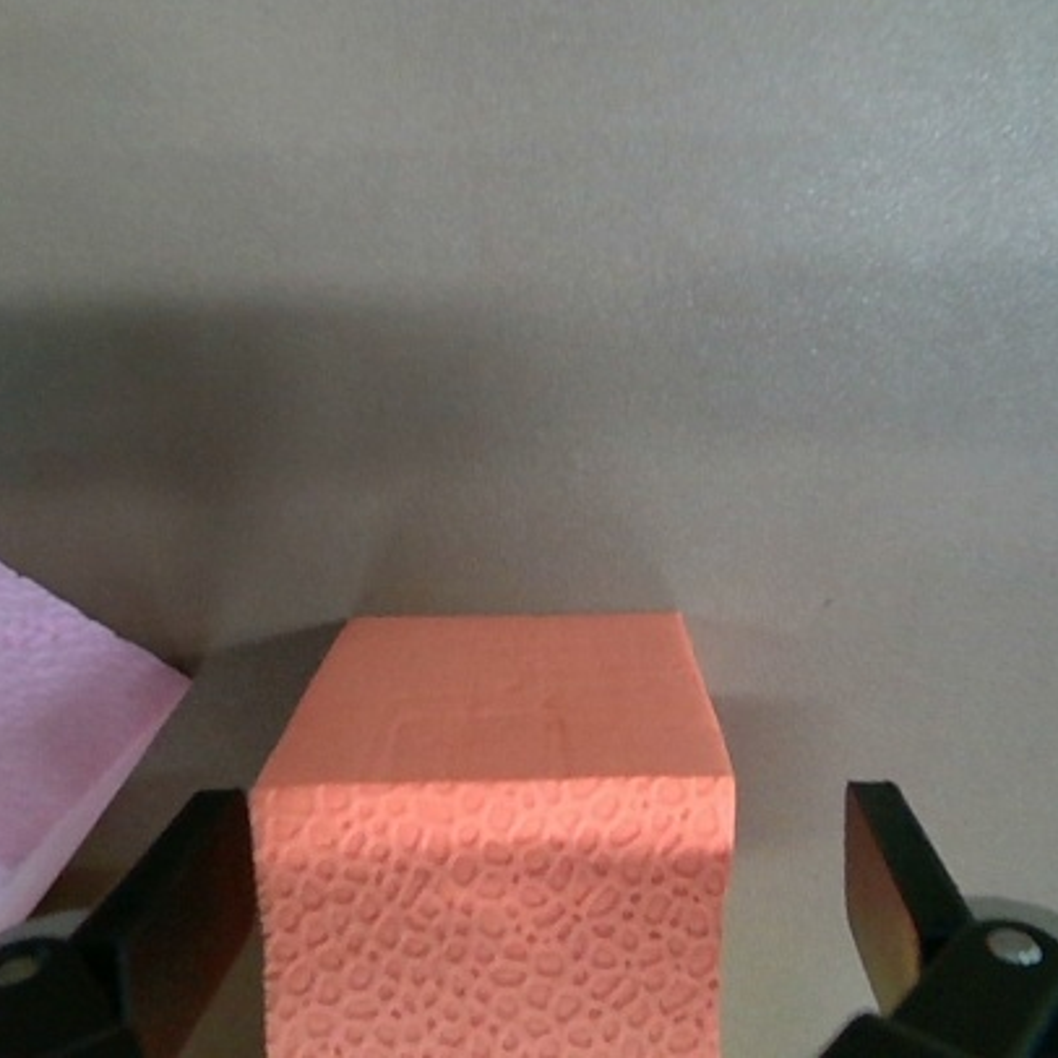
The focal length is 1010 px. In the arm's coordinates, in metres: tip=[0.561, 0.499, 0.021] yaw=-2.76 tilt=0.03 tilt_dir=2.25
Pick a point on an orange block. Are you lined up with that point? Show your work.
Orange block: at (491, 850)
Spot straight below the gripper: (549, 804)
Gap right in the picture ~ -0.005 m
Gap up in the picture ~ 0.015 m, ignoring height (the point only appears below the landing spot because of the viewpoint)
Picture right, in the arm's axes = (cos(yaw), sin(yaw)) = (cos(-2.76), sin(-2.76)) = (-0.928, -0.372)
Picture up, in the arm's axes = (-sin(yaw), cos(yaw)) = (0.372, -0.928)
Move = gap right * picture right + gap up * picture up = -0.005 * (-0.928, -0.372) + 0.015 * (0.372, -0.928) = (0.010, -0.012) m
Target = tip + move = (0.561, 0.499) + (0.010, -0.012) = (0.571, 0.487) m
Length of the move = sqrt(0.010**2 + (-0.012)**2) = 0.016 m
Lined up (within 0.02 m)? 0.016 < 0.02, so yes
